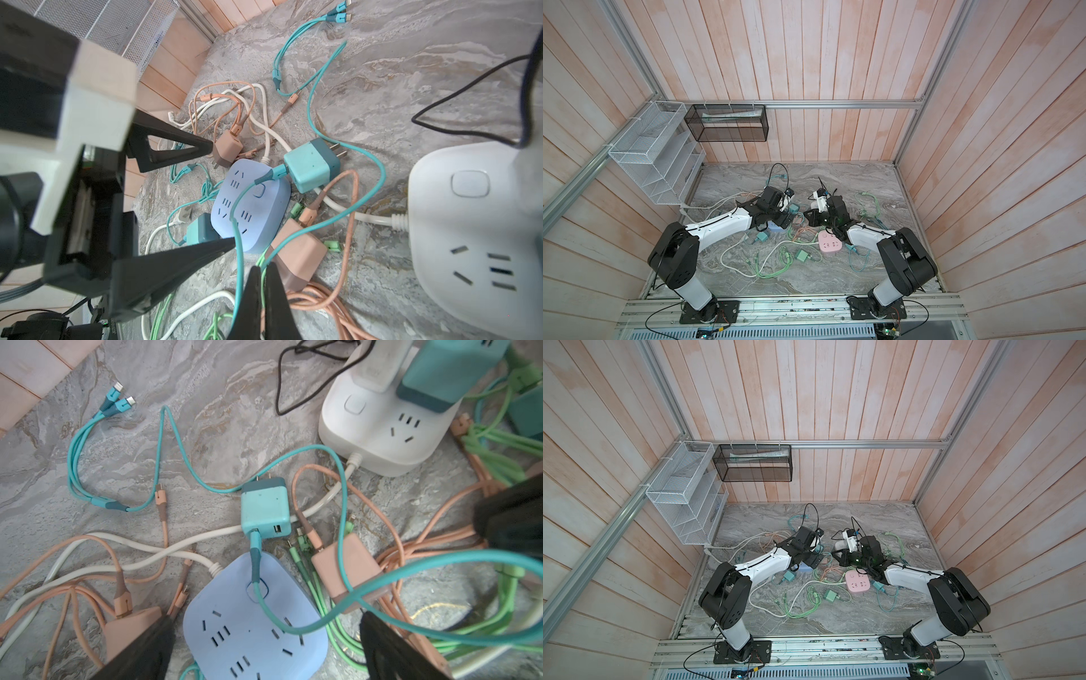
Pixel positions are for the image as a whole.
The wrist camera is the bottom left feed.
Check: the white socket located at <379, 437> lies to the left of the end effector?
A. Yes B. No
B. No
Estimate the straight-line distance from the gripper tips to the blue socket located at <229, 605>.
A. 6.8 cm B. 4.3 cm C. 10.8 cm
A. 6.8 cm
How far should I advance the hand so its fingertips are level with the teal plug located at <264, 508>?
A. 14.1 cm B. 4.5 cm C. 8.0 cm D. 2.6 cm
C. 8.0 cm
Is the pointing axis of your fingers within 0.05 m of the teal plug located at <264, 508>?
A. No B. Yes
B. Yes
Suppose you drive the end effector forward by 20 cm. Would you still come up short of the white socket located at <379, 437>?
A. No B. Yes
A. No
